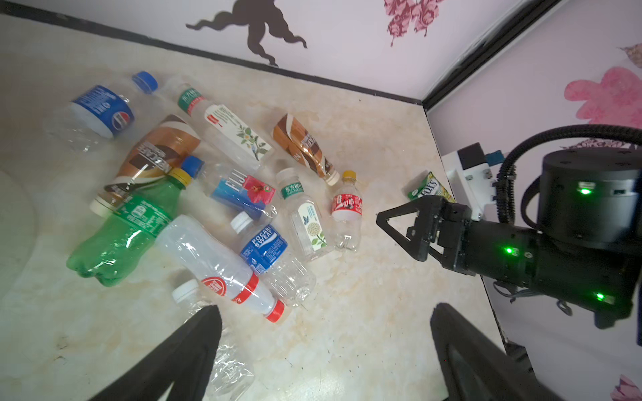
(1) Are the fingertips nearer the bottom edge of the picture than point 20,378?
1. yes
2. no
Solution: 2
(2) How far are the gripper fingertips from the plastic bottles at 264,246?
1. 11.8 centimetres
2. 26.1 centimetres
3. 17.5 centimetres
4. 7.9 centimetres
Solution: 2
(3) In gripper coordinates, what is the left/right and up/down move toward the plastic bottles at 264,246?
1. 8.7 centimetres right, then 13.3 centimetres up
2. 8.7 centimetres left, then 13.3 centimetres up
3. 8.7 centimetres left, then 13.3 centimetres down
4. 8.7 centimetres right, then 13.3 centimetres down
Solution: 3
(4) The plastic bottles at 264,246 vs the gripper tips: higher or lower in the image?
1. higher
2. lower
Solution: 1
